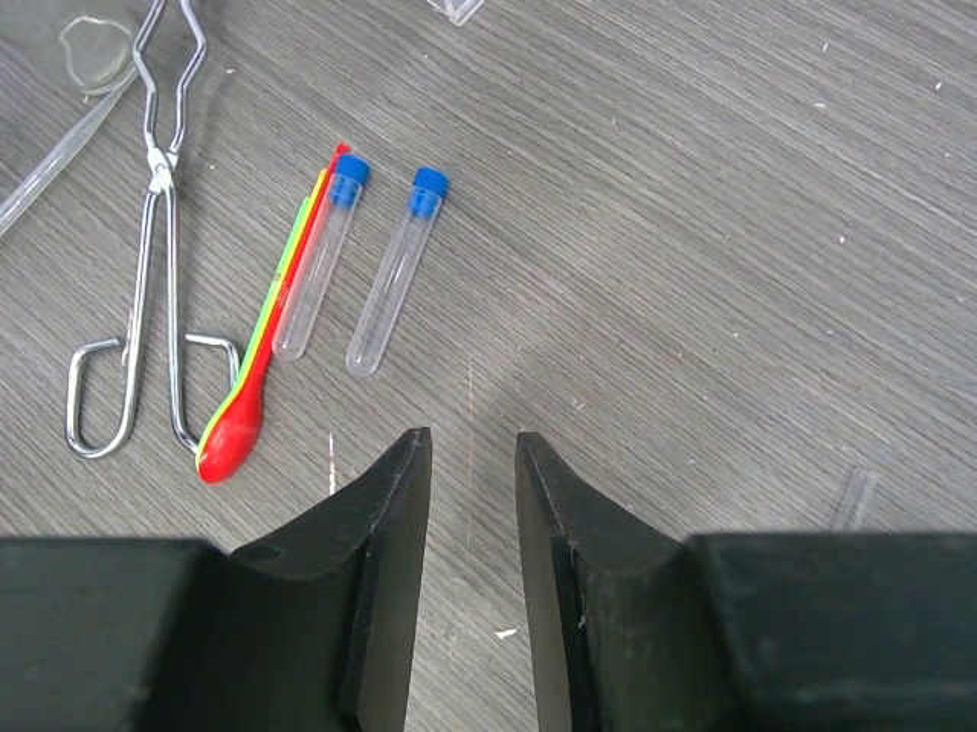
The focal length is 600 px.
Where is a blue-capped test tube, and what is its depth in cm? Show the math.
Location: (412, 232)
Opposite edges: (356, 374), (436, 170)
Size in pixels = √((436 − 356)² + (374 − 170)²) = 219 px
Real size ≈ 8.4 cm
Depth = focal length × real size ÷ size in pixels = 600 × 8.4 ÷ 219 = 23.0 cm
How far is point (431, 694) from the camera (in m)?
0.211
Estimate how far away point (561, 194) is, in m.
0.234
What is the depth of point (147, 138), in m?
0.248
